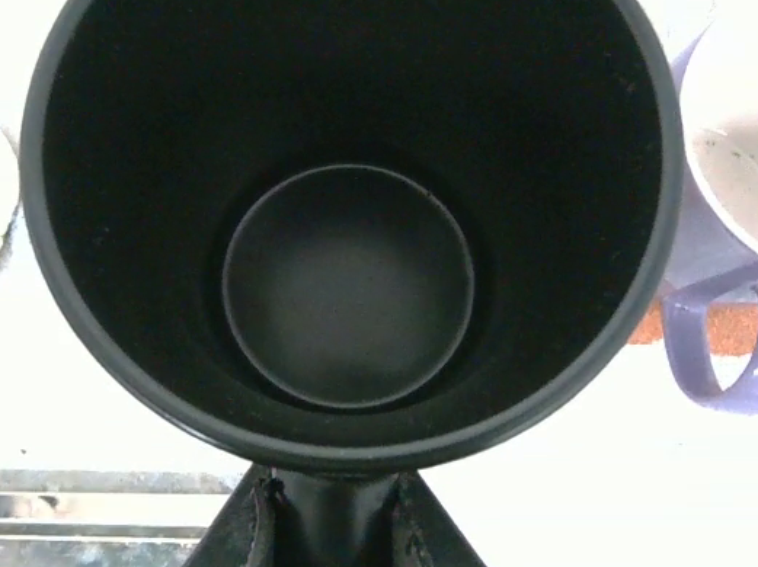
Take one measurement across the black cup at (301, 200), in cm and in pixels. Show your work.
True size ≈ 7.7 cm
Edge pixels: (24, 200), (677, 200)
Size in pixels = 677 − 24 = 653 px
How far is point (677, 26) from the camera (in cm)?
24.9
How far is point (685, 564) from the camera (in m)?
0.216
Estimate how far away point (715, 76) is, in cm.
19.2
